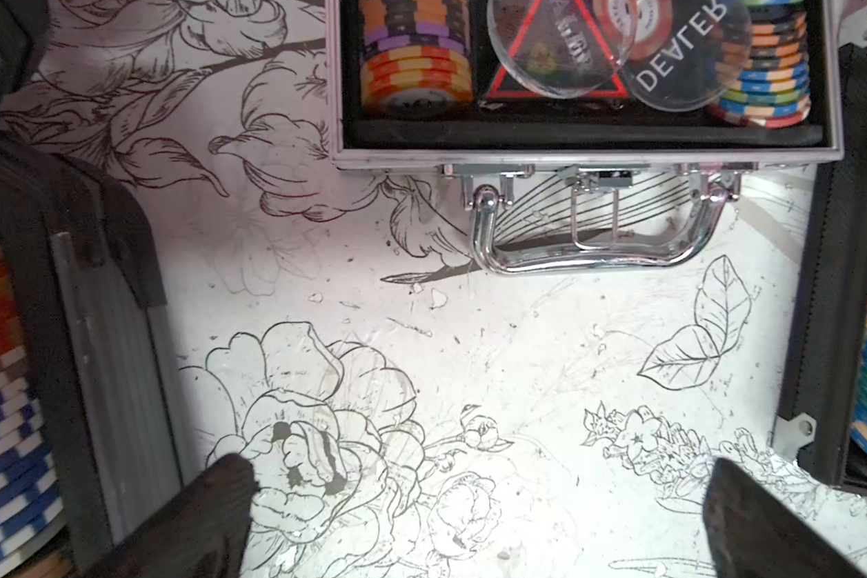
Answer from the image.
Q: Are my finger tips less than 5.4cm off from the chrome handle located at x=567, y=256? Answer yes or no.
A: no
